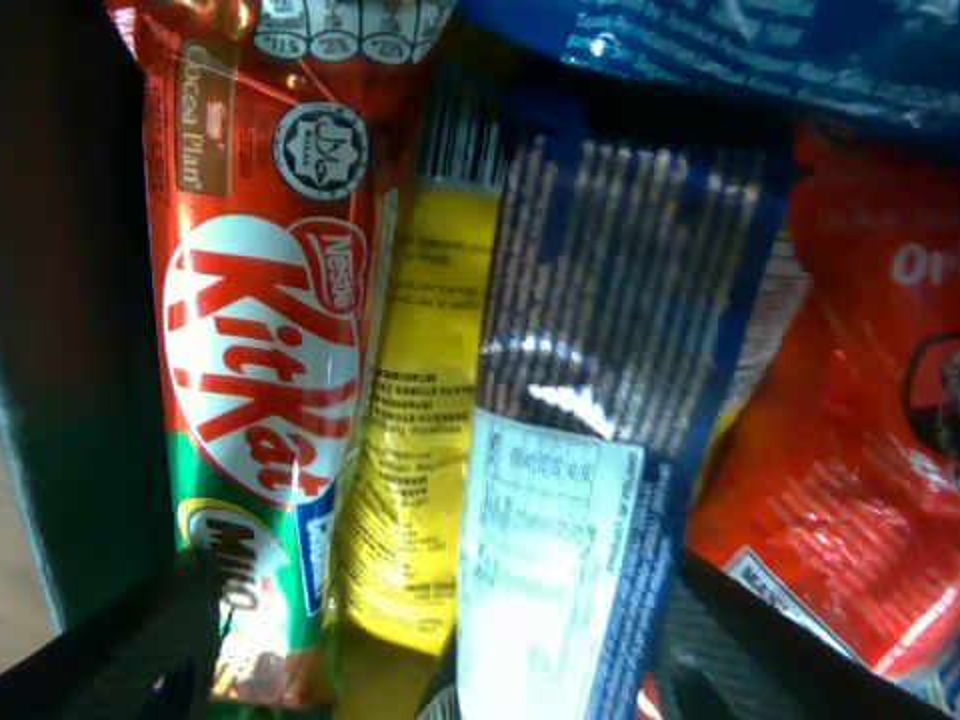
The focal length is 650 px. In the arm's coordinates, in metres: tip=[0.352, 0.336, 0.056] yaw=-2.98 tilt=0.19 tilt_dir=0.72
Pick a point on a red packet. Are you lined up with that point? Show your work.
Red packet: at (873, 499)
Spot straight below the gripper: (433, 544)
Gap right in the image ≈ 0.064 m
Gap up in the image ≈ 0.012 m
Image right, in the arm's axes = (cos(yaw), sin(yaw)) = (cos(-2.98), sin(-2.98)) = (-0.987, -0.161)
Image up, in the arm's axes = (-sin(yaw), cos(yaw)) = (0.161, -0.987)
Move = gap right × image right + gap up × image up = 0.064 × (-0.987, -0.161) + 0.012 × (0.161, -0.987) = (-0.061, -0.022) m
New position = tip + move = (0.352, 0.336) + (-0.061, -0.022) = (0.291, 0.314) m
Length of the move = √((-0.061)² + (-0.022)²) = 0.065 m
Lined up (within 0.02 m)? 0.065 ≥ 0.02, so no
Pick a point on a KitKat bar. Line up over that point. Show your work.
KitKat bar: at (261, 371)
Spot straight below the gripper: (433, 544)
Gap right in the image ≈ -0.019 m
Gap up in the image ≈ 0.037 m
Image right, in the arm's axes = (cos(yaw), sin(yaw)) = (cos(-2.98), sin(-2.98)) = (-0.987, -0.161)
Image up, in the arm's axes = (-sin(yaw), cos(yaw)) = (0.161, -0.987)
Move = gap right × image right + gap up × image up = -0.019 × (-0.987, -0.161) + 0.037 × (0.161, -0.987) = (0.025, -0.033) m
New position = tip + move = (0.352, 0.336) + (0.025, -0.033) = (0.377, 0.303) m
Length of the move = √(0.025² + (-0.033)²) = 0.041 m
Lined up to begin with (within 0.02 m)? 0.041 ≥ 0.02, so no
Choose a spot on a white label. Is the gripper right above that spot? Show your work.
White label: at (577, 509)
Spot straight below the gripper: (433, 544)
Gap right in the image ≈ 0.019 m
Gap up in the image ≈ 0.020 m
Image right, in the arm's axes = (cos(yaw), sin(yaw)) = (cos(-2.98), sin(-2.98)) = (-0.987, -0.161)
Image up, in the arm's axes = (-sin(yaw), cos(yaw)) = (0.161, -0.987)
Move = gap right × image right + gap up × image up = 0.019 × (-0.987, -0.161) + 0.020 × (0.161, -0.987) = (-0.016, -0.023) m
New position = tip + move = (0.352, 0.336) + (-0.016, -0.023) = (0.336, 0.313) m
Length of the move = √((-0.016)² + (-0.023)²) = 0.028 m
Lined up (within 0.02 m)? 0.028 ≥ 0.02, so no
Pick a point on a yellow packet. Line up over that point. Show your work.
Yellow packet: at (415, 451)
Spot straight below the gripper: (433, 544)
Gap right in the image ≈ -0.003 m
Gap up in the image ≈ 0.017 m
Image right, in the arm's axes = (cos(yaw), sin(yaw)) = (cos(-2.98), sin(-2.98)) = (-0.987, -0.161)
Image up, in the arm's axes = (-sin(yaw), cos(yaw)) = (0.161, -0.987)
Move = gap right × image right + gap up × image up = -0.003 × (-0.987, -0.161) + 0.017 × (0.161, -0.987) = (0.006, -0.016) m
New position = tip + move = (0.352, 0.336) + (0.006, -0.016) = (0.358, 0.320) m
Length of the move = √(0.006² + (-0.016)²) = 0.017 m
Lined up to begin with (within 0.02 m)? 0.017 < 0.02, so yes
